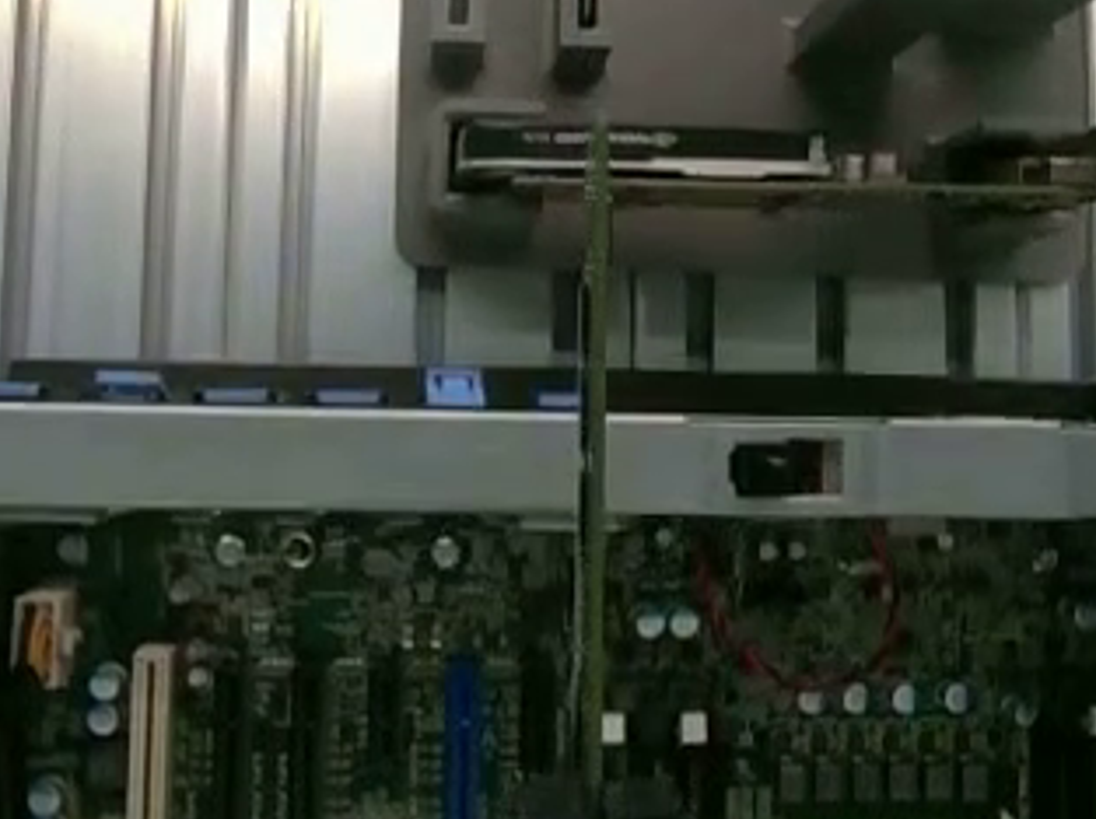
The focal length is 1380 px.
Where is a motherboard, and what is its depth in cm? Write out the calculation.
Location: (274, 719)
Edges: (8, 768), (1034, 768)
Size in pixels = 1034 - 8 = 1026 px
Actual size ≈ 28.0 cm
Depth = focal length × actual size / size in pixels = 1380 × 28.0 / 1026 = 37.7 cm
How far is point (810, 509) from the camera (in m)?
0.238
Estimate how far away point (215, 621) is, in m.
0.371
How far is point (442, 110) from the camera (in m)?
0.366
